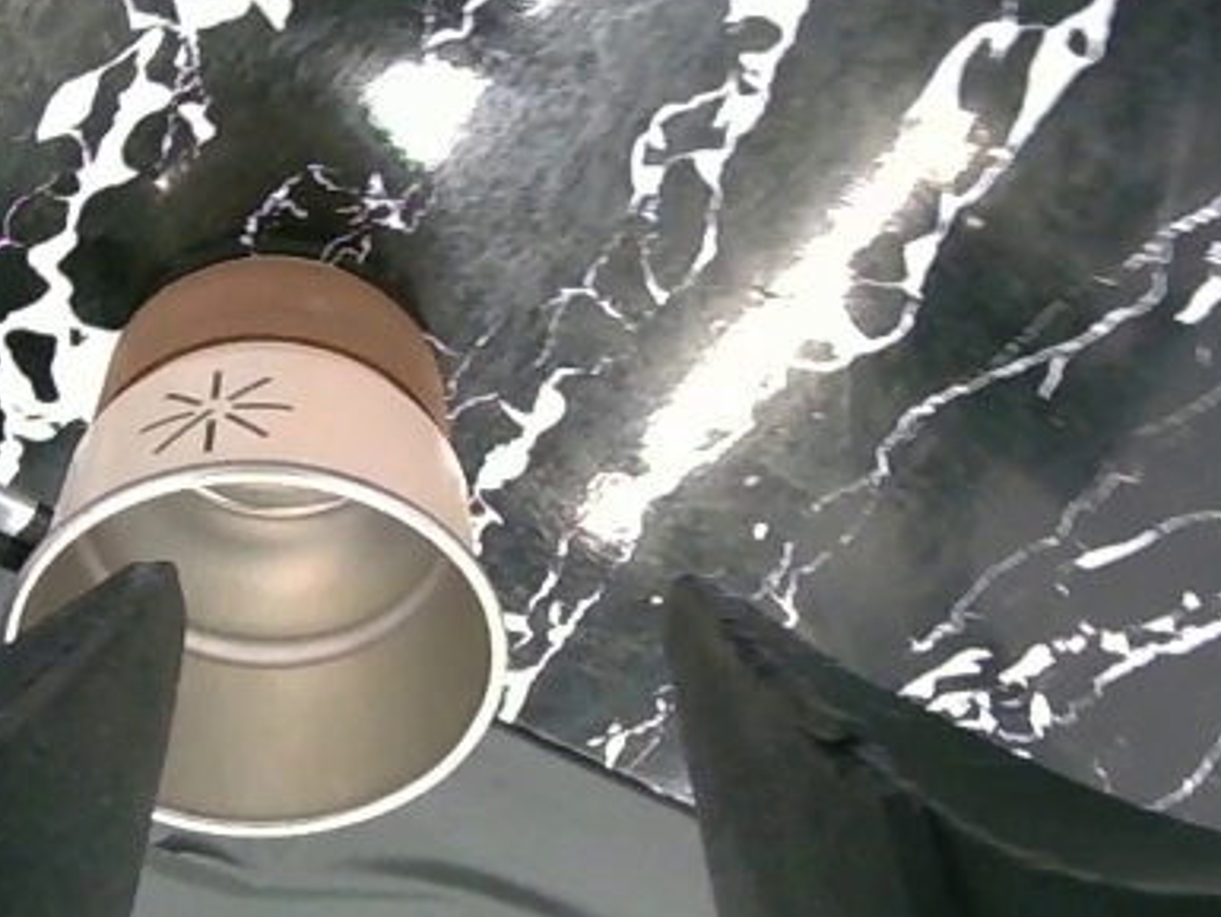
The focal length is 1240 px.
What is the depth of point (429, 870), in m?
0.346
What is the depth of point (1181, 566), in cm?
30.6
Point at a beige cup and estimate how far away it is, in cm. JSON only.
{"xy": [261, 452], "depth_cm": 17.6}
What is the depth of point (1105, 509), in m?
0.294
